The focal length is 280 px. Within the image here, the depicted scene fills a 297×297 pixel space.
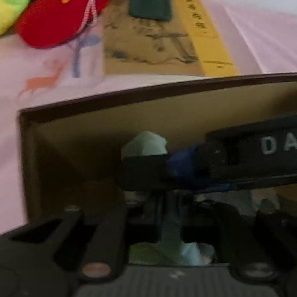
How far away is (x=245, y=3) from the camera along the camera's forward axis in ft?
1.630

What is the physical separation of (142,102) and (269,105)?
0.135 metres

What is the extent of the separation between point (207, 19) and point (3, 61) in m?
0.321

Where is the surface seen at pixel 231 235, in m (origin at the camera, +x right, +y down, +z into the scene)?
(0.024, 0.026, 0.077)

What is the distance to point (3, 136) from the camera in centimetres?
25.5

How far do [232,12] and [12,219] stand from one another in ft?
1.597

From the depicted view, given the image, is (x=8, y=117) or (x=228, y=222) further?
(x=8, y=117)

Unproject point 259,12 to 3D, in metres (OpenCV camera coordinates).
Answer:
(0.224, -0.278, 0.486)

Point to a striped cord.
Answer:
(92, 6)

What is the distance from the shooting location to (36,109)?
0.143 meters

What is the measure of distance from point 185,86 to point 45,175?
0.125 metres

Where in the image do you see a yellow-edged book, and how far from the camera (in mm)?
[166, 36], 364 mm

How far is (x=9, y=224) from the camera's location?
0.705 ft

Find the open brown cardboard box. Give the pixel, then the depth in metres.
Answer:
[207,98], 0.197 metres

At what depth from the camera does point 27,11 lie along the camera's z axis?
0.302m

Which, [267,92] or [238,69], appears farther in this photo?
[238,69]

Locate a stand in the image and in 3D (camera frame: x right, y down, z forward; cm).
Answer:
(150, 6), at (-0.1, -22.2, 39.4)

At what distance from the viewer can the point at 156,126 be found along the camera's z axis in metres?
0.204

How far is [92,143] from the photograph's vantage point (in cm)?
19.0

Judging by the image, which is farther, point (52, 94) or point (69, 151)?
point (52, 94)

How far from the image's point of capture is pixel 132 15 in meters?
0.376
